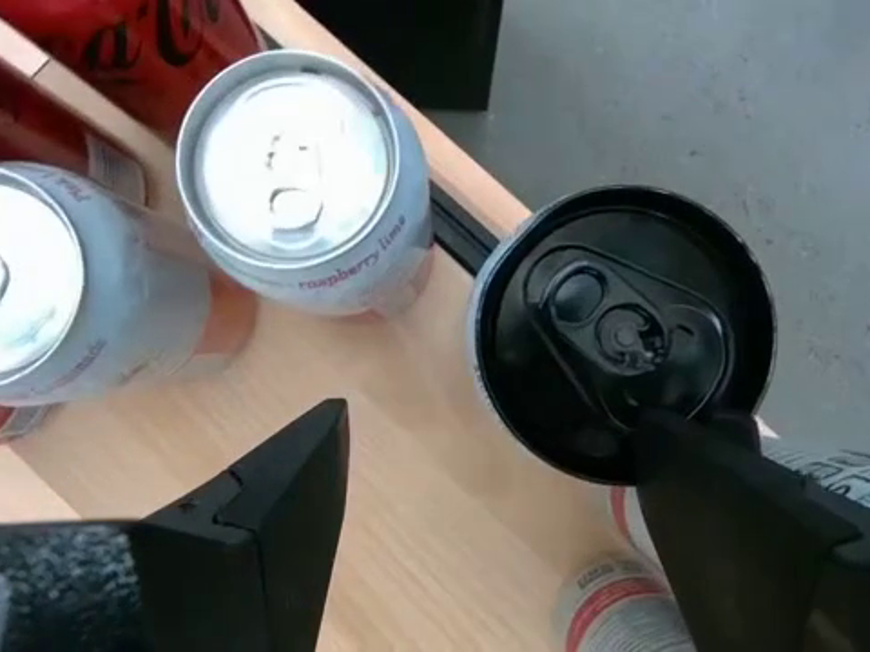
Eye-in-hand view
If a laser pointer's dot moved from the black-topped can seen at (622, 306) to the red cola can seen at (147, 47) on a screen displaying this picture, would it travel right or left?
left
Suppose scene points in front of the lens get negative z values. Which object's z is the maximum of the two, the black-topped can seen at (622, 306) or the Coca-Cola can seen at (615, 614)?
the black-topped can
Pick the item nearer the photo's right edge: the black-topped can seen at (622, 306) or the red cola can seen at (147, 47)?
the black-topped can
If they were exactly equal in size, which would fill more of the frame: the Coca-Cola can seen at (615, 614) or the black-topped can seen at (622, 306)?
the black-topped can
Which direction in the camera image, right or left, would you advise sending the gripper so it ends up farther from the Coca-Cola can seen at (615, 614)?
left
If a gradient fades the image to black at its top edge, which of the red cola can seen at (147, 47) or the black-topped can seen at (622, 306) would be dimmed more?
the red cola can
